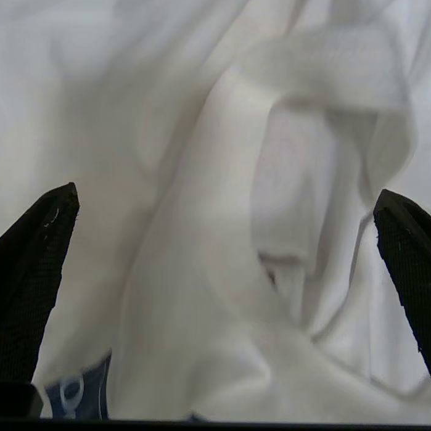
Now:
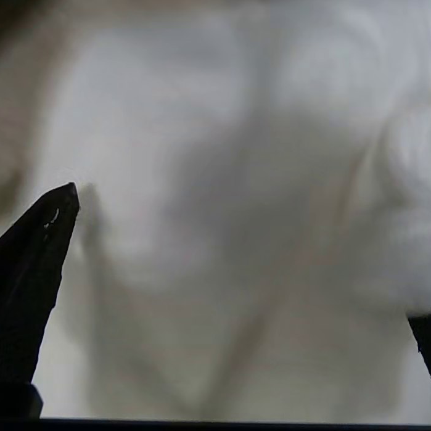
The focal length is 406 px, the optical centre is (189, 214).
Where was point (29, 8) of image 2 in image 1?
out of view
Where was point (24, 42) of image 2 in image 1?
out of view
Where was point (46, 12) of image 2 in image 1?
out of view
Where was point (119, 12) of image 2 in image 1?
out of view
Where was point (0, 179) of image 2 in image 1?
out of view
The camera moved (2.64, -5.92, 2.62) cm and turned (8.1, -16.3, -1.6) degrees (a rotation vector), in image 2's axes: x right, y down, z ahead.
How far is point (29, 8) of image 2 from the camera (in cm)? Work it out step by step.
Match in image 1: out of view, so can't triangulate
Estimated depth ≈ 30.9 cm
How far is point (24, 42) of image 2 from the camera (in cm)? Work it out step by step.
Match in image 1: out of view, so can't triangulate
Estimated depth ≈ 33.2 cm
